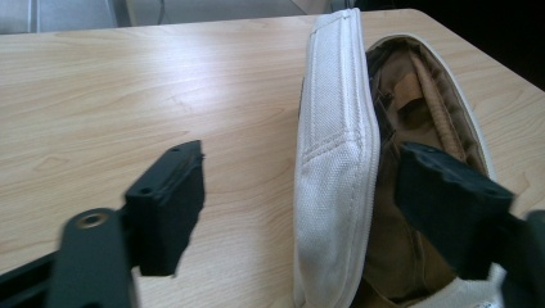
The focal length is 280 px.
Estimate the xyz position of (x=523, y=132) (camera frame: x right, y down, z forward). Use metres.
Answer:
(0.299, -0.025, 0.330)

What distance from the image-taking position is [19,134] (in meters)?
0.216

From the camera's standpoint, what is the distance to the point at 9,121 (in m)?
0.222

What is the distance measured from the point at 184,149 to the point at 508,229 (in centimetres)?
9.1

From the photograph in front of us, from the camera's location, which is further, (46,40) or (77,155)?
(46,40)

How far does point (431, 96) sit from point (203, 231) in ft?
0.561

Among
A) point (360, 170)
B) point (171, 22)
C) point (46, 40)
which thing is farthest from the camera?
point (171, 22)

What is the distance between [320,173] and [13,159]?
0.739ft

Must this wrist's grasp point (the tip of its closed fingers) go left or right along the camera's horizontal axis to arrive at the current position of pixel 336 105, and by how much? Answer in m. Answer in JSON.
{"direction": "right", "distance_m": 0.020}

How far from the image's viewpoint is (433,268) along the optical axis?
0.411 ft

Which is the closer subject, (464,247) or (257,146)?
(464,247)

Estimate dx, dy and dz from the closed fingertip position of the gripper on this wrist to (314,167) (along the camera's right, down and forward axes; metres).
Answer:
(0.008, 0.004, 0.011)

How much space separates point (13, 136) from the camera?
0.214 m

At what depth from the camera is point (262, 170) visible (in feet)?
0.763

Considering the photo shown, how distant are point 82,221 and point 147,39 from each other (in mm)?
315

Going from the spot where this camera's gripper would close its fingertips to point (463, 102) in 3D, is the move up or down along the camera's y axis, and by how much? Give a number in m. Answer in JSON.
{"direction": "up", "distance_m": 0.030}

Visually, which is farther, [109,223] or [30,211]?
[30,211]

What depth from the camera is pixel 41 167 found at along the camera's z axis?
0.661 feet

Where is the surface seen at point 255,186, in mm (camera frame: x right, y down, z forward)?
(-14, 26, 221)

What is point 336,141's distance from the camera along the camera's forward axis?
4.73 inches

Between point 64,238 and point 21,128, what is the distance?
223 mm

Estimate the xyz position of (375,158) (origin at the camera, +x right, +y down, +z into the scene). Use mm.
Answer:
(37, 2, 99)

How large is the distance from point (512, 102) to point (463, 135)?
32.5 cm

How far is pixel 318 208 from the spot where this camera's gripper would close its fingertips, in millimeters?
21

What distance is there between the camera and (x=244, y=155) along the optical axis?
239mm

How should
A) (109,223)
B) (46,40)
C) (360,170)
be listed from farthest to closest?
1. (46,40)
2. (360,170)
3. (109,223)

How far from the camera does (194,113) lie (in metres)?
0.261
